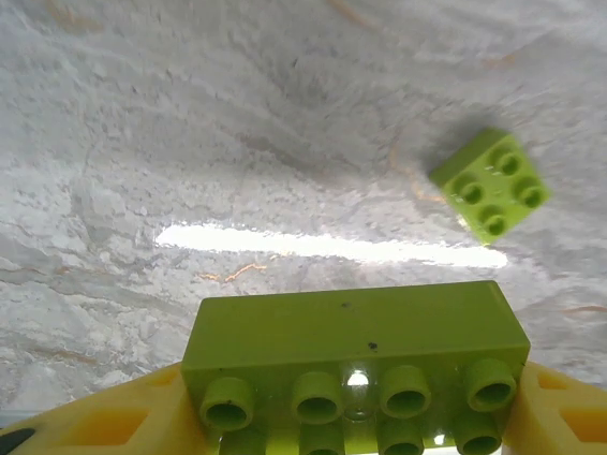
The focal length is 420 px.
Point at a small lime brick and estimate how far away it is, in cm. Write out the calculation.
Location: (492, 182)
Edge pixels: (463, 147), (521, 220)
Size in pixels = sqrt((521 - 463)^2 + (220 - 147)^2) = 93 px
Physical size ≈ 3.5 cm
Depth = focal length * physical size / size in pixels = 420 * 3.5 / 93 = 15.8 cm
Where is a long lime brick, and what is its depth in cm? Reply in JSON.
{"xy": [354, 343], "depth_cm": 7.9}
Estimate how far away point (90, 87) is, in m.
0.15
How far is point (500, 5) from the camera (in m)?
0.15
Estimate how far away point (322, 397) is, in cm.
7.6
